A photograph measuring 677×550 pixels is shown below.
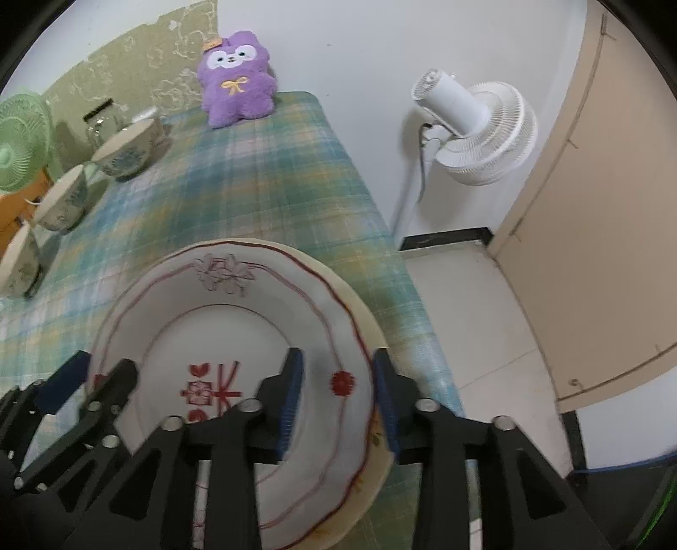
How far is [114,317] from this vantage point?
4.84 inches

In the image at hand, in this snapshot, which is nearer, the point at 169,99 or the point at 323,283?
the point at 323,283

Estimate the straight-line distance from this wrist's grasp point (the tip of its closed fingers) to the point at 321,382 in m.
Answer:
0.015

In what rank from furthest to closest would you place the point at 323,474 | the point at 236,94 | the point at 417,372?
the point at 236,94 → the point at 417,372 → the point at 323,474

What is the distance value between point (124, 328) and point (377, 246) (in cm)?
20.3

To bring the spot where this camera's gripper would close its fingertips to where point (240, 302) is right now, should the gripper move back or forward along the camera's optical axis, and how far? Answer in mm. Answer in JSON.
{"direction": "forward", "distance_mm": 21}

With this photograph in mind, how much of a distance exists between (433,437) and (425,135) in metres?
0.578

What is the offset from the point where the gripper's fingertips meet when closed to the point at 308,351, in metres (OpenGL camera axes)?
(-0.016, 0.005, -0.001)

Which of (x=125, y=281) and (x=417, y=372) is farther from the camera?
(x=125, y=281)

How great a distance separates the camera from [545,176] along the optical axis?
0.675 m

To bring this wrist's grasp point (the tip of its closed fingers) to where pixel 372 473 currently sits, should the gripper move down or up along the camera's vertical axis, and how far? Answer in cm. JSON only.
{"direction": "down", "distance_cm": 4.3}

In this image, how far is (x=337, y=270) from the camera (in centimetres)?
20.2

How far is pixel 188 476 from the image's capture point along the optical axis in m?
0.053

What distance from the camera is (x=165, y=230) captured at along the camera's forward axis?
0.228 metres

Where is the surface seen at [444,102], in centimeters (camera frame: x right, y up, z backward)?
(20.6, 35.9, -37.1)

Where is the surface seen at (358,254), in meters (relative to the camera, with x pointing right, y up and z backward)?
(0.018, 0.029, -0.211)

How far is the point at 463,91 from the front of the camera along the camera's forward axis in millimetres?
354

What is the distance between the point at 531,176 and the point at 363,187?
94.6 centimetres

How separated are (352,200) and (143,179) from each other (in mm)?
320

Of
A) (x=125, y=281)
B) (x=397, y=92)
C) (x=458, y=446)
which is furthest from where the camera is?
(x=397, y=92)

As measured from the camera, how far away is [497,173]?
0.405 m

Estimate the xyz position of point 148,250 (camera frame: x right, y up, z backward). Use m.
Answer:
(-0.192, 0.040, -0.215)

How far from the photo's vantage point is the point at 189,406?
0.400ft

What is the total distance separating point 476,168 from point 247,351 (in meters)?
0.514

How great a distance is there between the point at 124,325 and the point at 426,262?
3.696 feet

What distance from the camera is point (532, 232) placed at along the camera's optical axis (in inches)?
32.89

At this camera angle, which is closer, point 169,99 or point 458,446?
point 458,446
